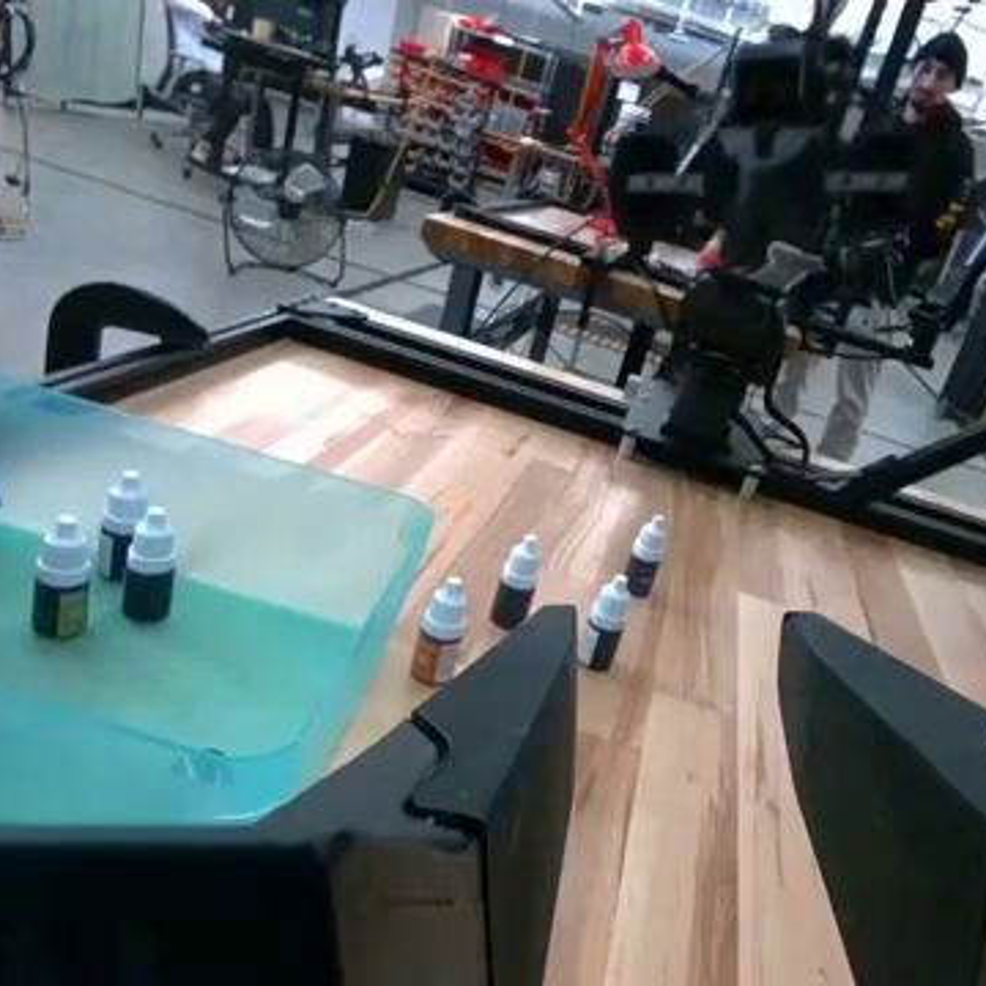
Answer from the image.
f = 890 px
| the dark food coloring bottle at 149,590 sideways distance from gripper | left 20.1 cm |
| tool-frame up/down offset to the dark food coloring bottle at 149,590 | down 10.1 cm |
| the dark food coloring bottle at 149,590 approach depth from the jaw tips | 22.8 cm |
